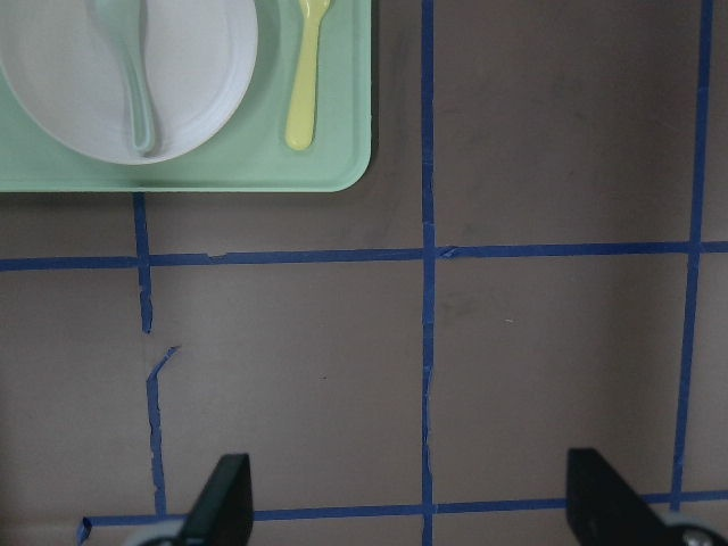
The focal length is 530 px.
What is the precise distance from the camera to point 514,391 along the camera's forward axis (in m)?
0.483

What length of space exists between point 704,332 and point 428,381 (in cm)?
25.8

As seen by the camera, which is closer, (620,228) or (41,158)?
(41,158)

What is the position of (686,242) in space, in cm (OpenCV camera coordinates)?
(28.6, -2.9, 46.9)

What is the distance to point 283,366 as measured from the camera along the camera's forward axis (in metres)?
0.468

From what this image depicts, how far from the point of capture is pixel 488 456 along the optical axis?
491 mm

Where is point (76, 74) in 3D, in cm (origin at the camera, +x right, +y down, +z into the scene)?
(-23.1, -16.0, 42.1)

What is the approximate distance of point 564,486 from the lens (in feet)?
1.637

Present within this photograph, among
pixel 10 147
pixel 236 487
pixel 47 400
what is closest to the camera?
pixel 236 487

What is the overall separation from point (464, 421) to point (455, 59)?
0.317 m

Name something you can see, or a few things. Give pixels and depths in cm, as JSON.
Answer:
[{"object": "plate", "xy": [193, 80], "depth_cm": 42.6}]

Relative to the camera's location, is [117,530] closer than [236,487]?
No

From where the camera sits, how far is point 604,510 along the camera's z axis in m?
0.122

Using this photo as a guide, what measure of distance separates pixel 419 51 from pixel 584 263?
0.231m

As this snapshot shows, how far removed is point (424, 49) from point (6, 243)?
0.383m

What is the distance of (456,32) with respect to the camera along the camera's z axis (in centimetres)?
43.3

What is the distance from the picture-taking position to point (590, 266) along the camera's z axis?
18.43 inches

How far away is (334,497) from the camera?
1.606 ft
